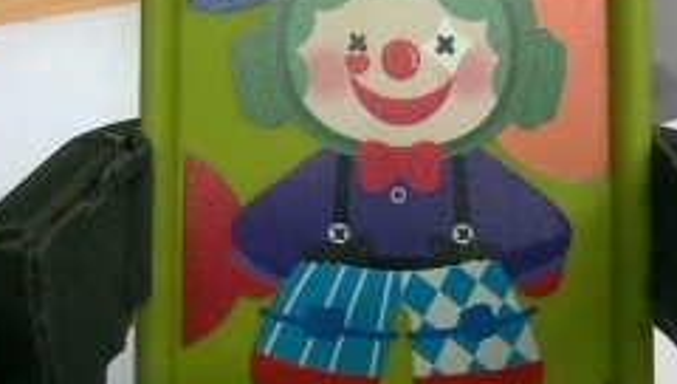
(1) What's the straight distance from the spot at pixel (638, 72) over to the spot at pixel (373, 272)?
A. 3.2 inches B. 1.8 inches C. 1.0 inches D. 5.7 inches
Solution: B. 1.8 inches
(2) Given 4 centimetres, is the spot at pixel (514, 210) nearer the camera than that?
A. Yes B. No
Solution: B. No
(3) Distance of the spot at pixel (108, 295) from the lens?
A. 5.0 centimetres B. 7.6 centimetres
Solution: B. 7.6 centimetres
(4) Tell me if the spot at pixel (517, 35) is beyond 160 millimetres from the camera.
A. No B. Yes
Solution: A. No
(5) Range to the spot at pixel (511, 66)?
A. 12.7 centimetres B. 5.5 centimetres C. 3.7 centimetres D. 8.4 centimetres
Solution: D. 8.4 centimetres
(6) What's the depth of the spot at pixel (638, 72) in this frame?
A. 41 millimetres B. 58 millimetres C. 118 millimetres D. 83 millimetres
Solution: D. 83 millimetres
